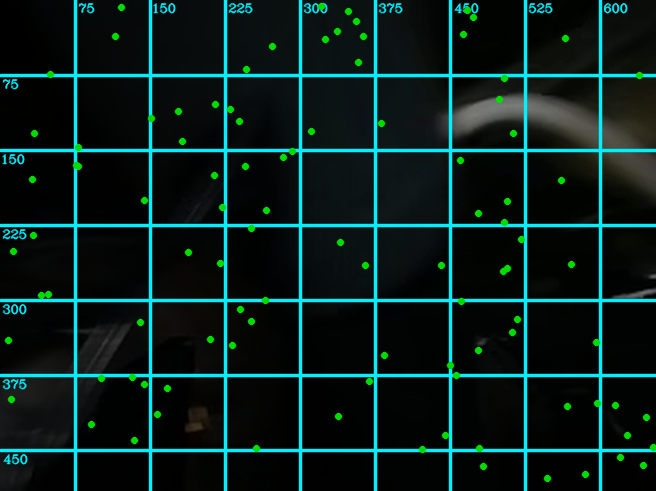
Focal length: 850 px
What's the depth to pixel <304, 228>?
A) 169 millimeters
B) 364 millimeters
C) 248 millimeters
C)
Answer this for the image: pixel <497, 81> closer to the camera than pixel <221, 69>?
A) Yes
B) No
B)
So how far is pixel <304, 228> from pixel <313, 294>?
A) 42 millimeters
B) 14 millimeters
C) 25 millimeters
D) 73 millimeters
C)
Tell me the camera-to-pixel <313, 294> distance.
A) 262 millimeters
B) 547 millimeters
A)
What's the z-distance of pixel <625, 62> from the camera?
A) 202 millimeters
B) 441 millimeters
B)
